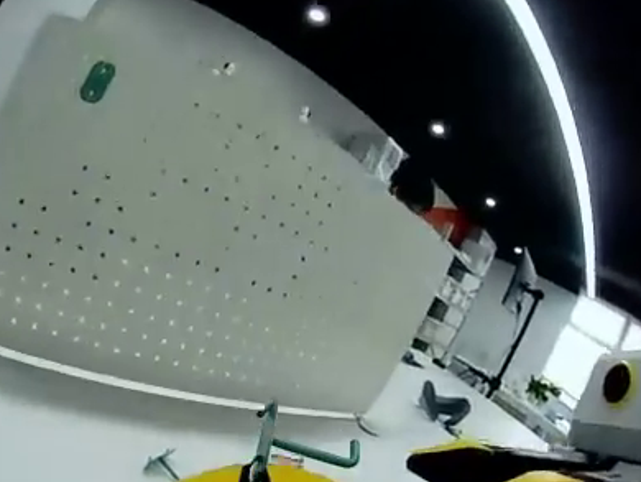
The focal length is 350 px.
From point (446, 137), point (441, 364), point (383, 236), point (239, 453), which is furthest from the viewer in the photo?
point (446, 137)

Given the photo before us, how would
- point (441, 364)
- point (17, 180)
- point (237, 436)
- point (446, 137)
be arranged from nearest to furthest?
point (17, 180) → point (237, 436) → point (441, 364) → point (446, 137)

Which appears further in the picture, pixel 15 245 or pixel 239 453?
pixel 239 453

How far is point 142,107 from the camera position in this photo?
300 mm

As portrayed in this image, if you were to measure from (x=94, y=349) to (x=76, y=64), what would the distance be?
316mm

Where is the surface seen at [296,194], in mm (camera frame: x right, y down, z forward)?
(-28, -56, 424)

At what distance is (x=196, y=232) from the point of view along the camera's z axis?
1.194ft

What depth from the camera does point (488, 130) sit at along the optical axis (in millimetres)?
3191

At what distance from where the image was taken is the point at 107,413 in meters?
0.284

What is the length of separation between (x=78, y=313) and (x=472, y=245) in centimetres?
528.0

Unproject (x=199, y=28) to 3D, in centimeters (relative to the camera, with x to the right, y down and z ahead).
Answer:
(-87.7, -183.7, 241.6)

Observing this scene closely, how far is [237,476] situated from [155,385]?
0.358m

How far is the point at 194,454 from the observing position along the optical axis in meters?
0.300

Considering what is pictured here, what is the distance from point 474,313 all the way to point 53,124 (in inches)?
217.98

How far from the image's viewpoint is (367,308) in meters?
0.549

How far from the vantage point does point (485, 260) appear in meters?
4.874

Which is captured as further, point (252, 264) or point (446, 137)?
point (446, 137)

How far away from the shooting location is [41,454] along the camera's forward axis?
0.177 meters

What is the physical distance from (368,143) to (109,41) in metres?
3.047

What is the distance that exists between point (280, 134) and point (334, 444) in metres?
0.454

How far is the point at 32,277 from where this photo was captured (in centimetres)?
26.6

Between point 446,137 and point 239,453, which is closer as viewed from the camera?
point 239,453

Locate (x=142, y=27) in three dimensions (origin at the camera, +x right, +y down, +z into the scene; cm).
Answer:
(-126.5, -179.6, 213.7)
